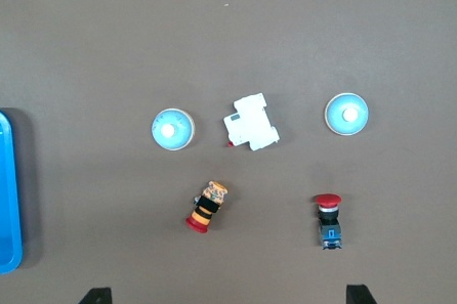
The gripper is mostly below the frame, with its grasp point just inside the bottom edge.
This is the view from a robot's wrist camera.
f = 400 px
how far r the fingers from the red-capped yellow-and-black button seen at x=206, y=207 442 mm
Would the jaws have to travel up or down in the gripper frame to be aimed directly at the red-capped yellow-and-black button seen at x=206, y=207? down
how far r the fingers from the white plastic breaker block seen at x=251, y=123 424 mm
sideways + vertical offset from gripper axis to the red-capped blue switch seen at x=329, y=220 right by 125 mm, down by 96 mm
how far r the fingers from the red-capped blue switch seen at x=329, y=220 447 mm
